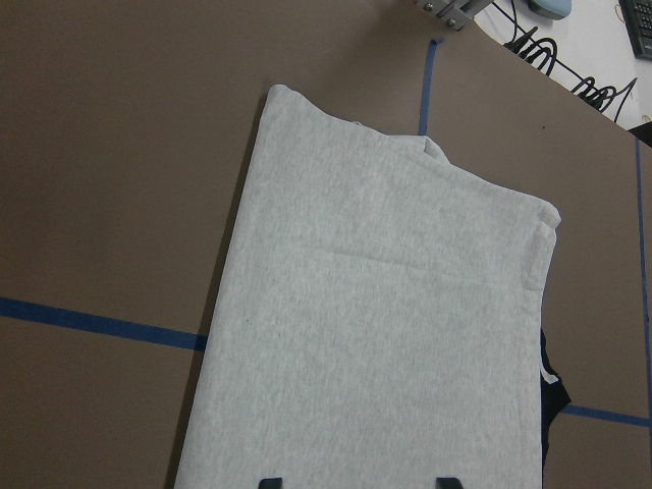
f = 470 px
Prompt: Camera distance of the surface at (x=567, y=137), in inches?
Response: roughly 23.6 in

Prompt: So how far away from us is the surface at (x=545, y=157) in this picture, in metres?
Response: roughly 0.565 m

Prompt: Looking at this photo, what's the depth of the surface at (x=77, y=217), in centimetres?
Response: roughly 29.2 cm

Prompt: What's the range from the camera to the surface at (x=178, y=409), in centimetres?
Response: roughly 30.0 cm

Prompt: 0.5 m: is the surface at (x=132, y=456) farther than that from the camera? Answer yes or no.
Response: no

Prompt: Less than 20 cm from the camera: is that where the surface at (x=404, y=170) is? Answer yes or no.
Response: no

